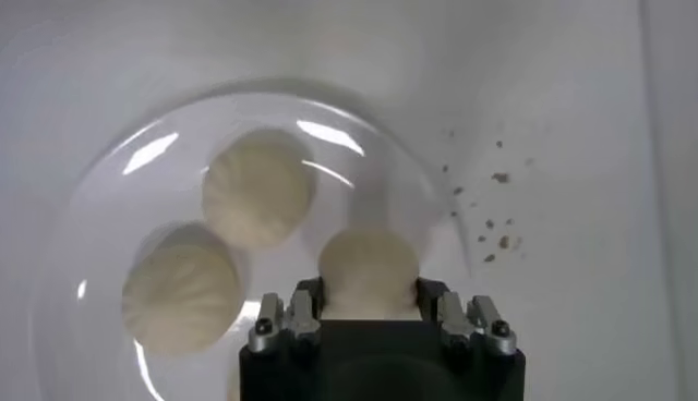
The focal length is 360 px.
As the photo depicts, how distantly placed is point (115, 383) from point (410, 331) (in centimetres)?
29.7

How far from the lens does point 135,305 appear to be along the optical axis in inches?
10.89

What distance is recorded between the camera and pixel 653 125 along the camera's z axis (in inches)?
14.95

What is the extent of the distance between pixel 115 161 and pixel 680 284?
57.7 centimetres

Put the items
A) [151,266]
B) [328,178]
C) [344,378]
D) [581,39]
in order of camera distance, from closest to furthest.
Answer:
[344,378] < [151,266] < [328,178] < [581,39]

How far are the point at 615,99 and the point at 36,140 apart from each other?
568 millimetres

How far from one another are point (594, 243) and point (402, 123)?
238mm

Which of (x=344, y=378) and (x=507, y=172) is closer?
(x=344, y=378)

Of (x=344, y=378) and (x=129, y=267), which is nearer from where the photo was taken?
(x=344, y=378)

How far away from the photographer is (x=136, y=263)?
30.9 cm

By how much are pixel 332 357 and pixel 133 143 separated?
11.29 inches

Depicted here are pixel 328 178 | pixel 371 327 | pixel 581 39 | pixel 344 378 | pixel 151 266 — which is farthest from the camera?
pixel 581 39

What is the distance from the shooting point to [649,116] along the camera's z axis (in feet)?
1.254

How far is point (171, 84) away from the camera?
327 millimetres

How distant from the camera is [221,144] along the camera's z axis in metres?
0.323

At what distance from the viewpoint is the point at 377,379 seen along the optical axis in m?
0.123

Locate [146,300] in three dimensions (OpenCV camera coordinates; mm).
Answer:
(-161, 77, 277)

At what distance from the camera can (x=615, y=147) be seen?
379 mm

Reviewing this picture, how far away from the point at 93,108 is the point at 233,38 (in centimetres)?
14.1

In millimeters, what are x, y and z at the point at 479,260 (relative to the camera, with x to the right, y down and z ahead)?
(126, 59, 356)

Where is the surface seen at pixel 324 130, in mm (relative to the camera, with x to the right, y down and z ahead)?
(-27, -69, 342)

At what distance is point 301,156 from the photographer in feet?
1.103

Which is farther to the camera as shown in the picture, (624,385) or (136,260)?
(624,385)
